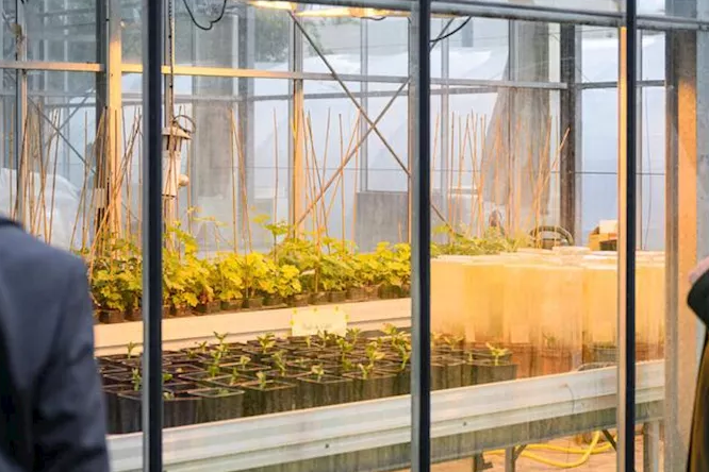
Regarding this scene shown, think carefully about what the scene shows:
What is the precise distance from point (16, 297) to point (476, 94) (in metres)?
2.61

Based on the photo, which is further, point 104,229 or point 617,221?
point 617,221

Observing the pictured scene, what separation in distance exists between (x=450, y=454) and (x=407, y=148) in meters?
0.81

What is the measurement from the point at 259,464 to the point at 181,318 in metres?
0.42

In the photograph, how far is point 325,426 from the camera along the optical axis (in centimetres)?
375

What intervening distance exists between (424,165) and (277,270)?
0.49 metres

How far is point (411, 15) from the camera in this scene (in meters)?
3.87

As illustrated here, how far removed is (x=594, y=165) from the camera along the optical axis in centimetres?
439

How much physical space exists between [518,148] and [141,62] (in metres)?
1.23

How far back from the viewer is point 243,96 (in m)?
3.51

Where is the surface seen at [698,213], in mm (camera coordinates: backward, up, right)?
(-4643, 68, 1025)

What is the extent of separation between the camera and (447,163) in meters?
3.96

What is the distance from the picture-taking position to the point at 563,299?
4.38 meters

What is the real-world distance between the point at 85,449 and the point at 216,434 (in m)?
1.93

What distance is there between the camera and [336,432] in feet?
12.4

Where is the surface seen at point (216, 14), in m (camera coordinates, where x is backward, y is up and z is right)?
(-3.48, 0.50, -0.31)

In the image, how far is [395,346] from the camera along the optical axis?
3867 mm

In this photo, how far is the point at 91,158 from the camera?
3343 millimetres

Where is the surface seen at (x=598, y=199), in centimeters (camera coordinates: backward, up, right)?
(-440, 10, 69)

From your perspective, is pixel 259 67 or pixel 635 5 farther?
pixel 635 5

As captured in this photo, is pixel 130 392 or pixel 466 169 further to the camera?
pixel 466 169
